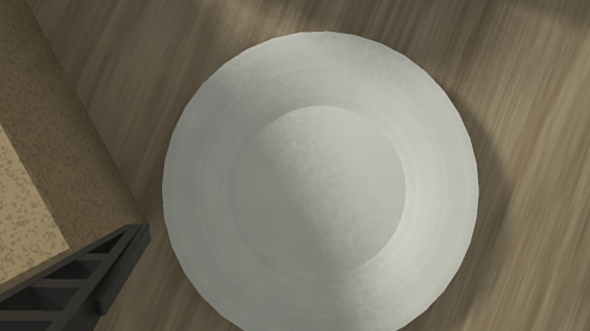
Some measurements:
Operator: How far is the plate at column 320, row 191 from my fingertips?
Robot: 112 millimeters
Operator: Next target the spot at column 384, row 292: what gripper-frame move gets the fingertips there?
Robot: 19 millimeters to the right, then 80 millimeters down, then 80 millimeters forward
Operator: How far is the spot at column 16, row 60 from the end effector fingertips?
Robot: 141 millimeters
